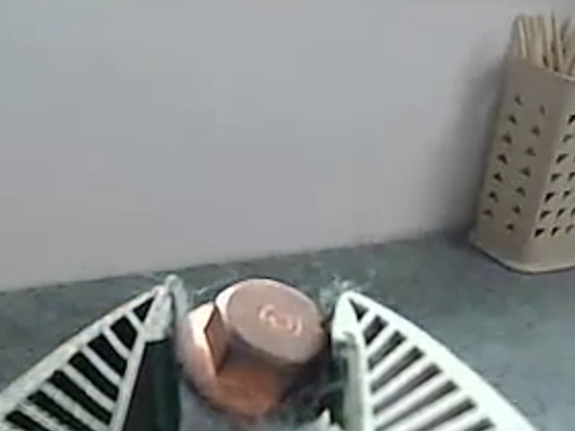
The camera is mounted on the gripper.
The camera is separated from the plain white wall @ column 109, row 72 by 548 mm.
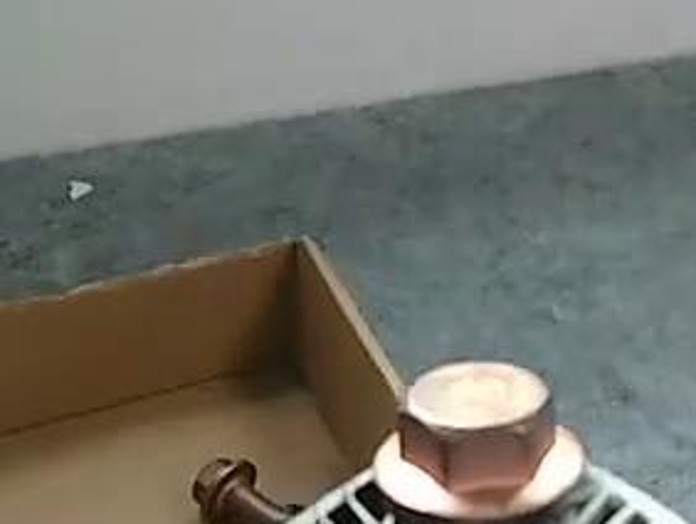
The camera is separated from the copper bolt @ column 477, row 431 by 109 mm.
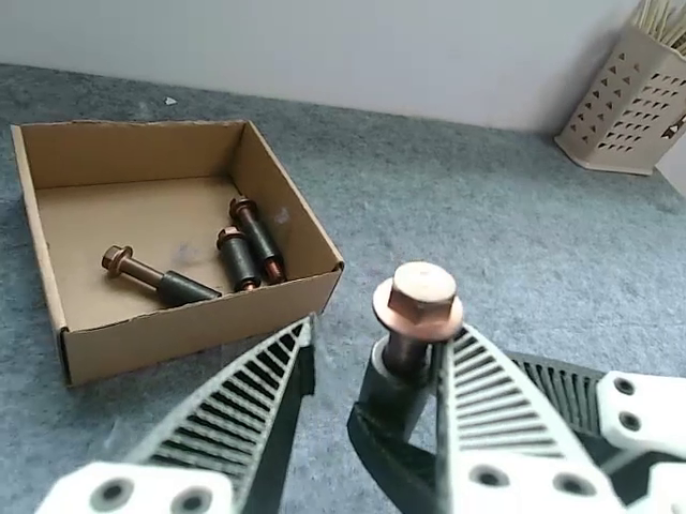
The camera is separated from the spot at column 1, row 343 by 237 mm.
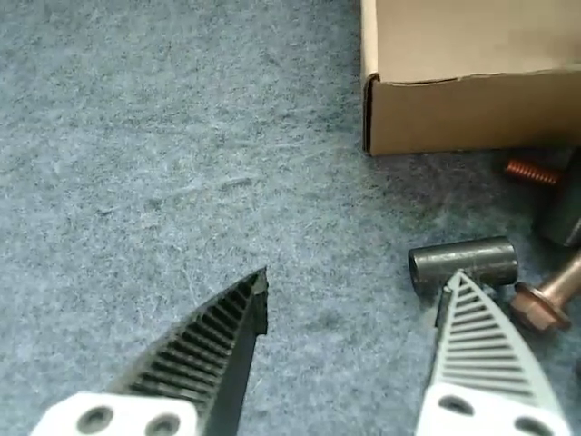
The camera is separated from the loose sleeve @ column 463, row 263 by 143 mm.
